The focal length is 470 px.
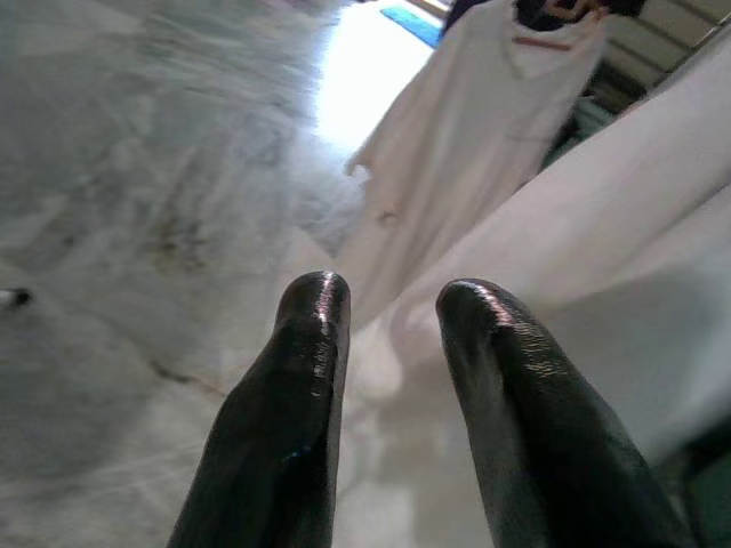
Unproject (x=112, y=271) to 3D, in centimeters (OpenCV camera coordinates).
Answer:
(-52.0, -0.4, 91.7)

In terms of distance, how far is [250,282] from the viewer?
3.401 ft

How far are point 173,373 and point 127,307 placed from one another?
6.40 inches

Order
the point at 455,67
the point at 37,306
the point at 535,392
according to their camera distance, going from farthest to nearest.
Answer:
the point at 37,306
the point at 455,67
the point at 535,392

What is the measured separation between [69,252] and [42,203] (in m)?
0.137

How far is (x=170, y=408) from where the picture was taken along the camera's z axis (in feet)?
2.739

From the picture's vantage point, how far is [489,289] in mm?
92

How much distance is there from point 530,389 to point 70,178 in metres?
1.188

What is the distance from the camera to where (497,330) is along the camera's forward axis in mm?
77

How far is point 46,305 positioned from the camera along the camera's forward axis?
0.844m

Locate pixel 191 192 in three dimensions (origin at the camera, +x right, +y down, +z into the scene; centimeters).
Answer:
(-44.4, -19.9, 112.9)

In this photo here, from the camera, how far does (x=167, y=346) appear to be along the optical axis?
87.9 centimetres

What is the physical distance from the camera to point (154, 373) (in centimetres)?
85.1

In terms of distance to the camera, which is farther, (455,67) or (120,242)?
(120,242)

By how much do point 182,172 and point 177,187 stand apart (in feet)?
0.186

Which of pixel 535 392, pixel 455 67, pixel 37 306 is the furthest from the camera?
pixel 37 306

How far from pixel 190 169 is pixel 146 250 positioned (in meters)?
0.299

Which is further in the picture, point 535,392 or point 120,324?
point 120,324

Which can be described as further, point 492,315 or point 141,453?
point 141,453

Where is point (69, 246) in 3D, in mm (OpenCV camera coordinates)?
(-605, -54, 911)

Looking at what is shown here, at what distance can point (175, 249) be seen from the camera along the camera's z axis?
100.5cm

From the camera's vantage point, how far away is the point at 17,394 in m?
0.793

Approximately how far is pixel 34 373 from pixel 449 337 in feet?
3.130
